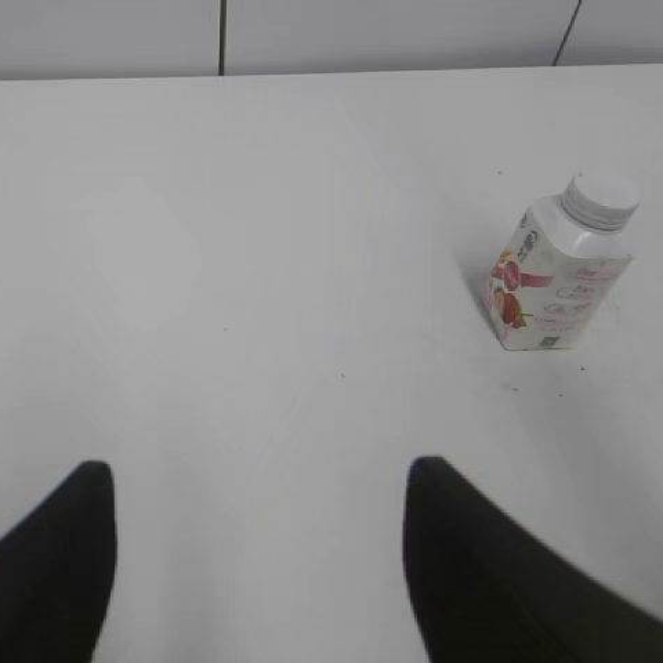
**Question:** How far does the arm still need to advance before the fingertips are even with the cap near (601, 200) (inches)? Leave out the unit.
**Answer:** 10.6

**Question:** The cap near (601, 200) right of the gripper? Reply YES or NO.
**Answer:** YES

